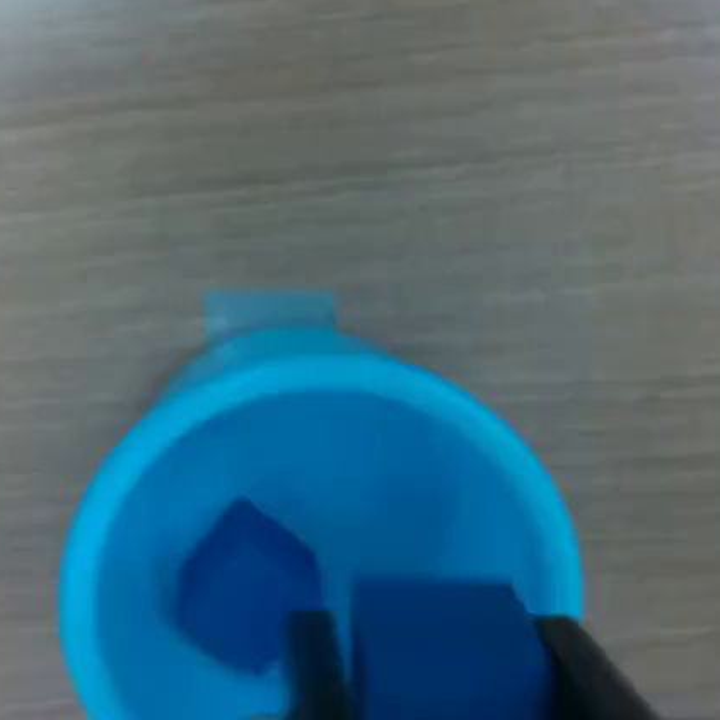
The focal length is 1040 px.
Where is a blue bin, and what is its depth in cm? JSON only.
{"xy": [400, 480], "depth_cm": 26.0}
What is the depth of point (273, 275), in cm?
26.3
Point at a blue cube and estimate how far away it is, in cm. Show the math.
Pixel: (251, 574)
Endpoints: (200, 647), (292, 535)
Size in the image = √((292 − 200)² + (647 − 535)²) = 145 px
Real size ≈ 3.5 cm
Depth = focal length × real size / size in the image = 1040 × 3.5 / 145 = 25.1 cm
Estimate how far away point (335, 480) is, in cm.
26.5
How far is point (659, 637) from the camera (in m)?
0.281
